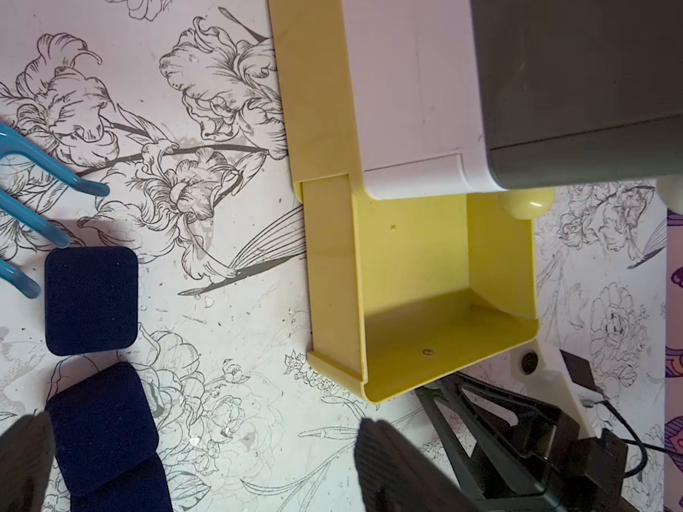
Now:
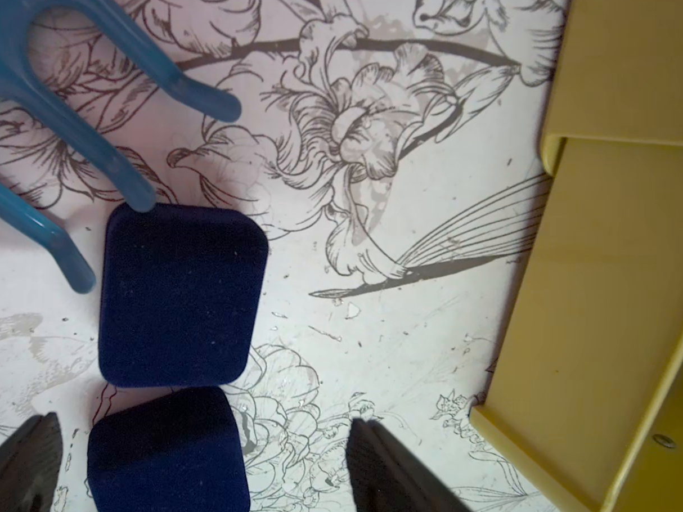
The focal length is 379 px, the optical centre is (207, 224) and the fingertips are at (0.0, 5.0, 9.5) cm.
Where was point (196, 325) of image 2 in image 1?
[102, 309]
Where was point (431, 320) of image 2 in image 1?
[262, 302]
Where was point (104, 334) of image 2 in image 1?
[48, 325]
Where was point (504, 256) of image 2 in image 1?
[296, 255]
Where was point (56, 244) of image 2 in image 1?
[15, 278]
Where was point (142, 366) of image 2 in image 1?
[71, 339]
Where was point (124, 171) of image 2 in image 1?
[52, 231]
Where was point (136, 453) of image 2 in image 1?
[76, 404]
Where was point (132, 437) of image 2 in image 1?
[72, 395]
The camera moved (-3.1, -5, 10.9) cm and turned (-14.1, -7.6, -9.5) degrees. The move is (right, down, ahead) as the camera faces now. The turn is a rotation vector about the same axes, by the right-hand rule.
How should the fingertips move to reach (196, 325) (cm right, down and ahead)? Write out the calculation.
Match in image 1: (102, 309)
Lens distortion: small
With the camera's turn undone = (102, 309) rotated by (14.1, 7.6, 9.5) degrees = (152, 200)
Disparity in y = 200 - 325 = -125 px
Pixels from centre = 200 - 224 = -24 px
Depth = (focal length · move down - pixels from centre · move ahead) / disparity = (379 · (-5) - (-24) · 10.9) / (-125) = (-1895 - (-261.6)) / (-125) = -1633.4 / (-125) = 13.1 cm
Right of the camera ≈ -0.4 cm
Down from the camera ≈ 3.3 cm
Offset = (right, down, depth) - fingertips = (-0.4, 3.3, 13.1) - (0.0, 5.0, 9.5) = (-0.4, -1.7, 3.6) cm
Between the fingers? no
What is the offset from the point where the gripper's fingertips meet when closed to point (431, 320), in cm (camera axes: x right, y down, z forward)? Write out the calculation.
Match in image 1: (262, 302)
Lens distortion: small
With the camera's turn undone = (262, 302) rotated by (14.1, 7.6, 9.5) degrees = (307, 221)
Disparity in x = 307 - 431 = -124 px
Pixels from centre = 307 - 207 = 100 px
Depth = (focal length · move right - pixels from centre · move ahead) / disparity = (379 · (-3.1) - 100 · 10.9) / (-124) = (-1174.9 - 1090) / (-124) = -2264.9 / (-124) = 18.3 cm
Right of the camera ≈ 10.9 cm
Down from the camera ≈ 4.4 cm
Offset = (right, down, depth) - fingertips = (10.9, 4.4, 18.3) - (0.0, 5.0, 9.5) = (10.9, -0.6, 8.8) cm
Between the fingers? no
